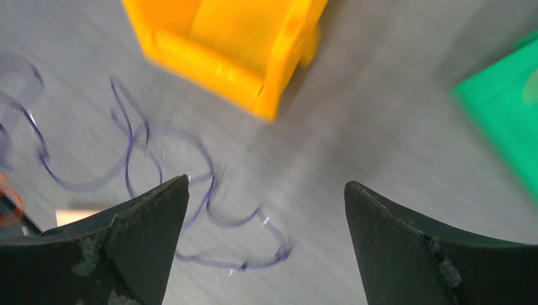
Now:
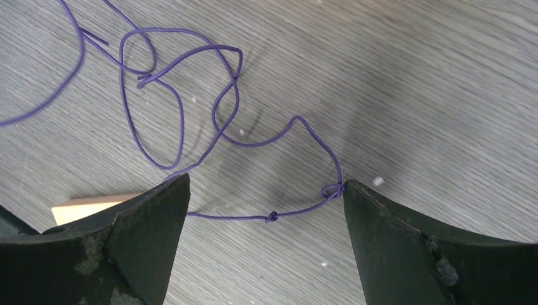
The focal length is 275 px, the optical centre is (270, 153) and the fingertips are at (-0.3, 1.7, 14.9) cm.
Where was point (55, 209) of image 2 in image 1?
[58, 212]
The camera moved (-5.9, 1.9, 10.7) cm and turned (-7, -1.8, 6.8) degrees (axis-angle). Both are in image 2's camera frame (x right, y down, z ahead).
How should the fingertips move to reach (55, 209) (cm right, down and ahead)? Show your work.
In image 1: (58, 212)
Lens distortion: too large to triangulate
Depth by eye ≈ 19.6 cm
Right of the camera ≈ -15.5 cm
Down from the camera ≈ 4.0 cm
Offset = (right, down, depth) - fingertips = (-15.5, 4.0, 19.6) - (-0.3, 1.7, 14.9) = (-15.2, 2.3, 4.7) cm
Between the fingers? no
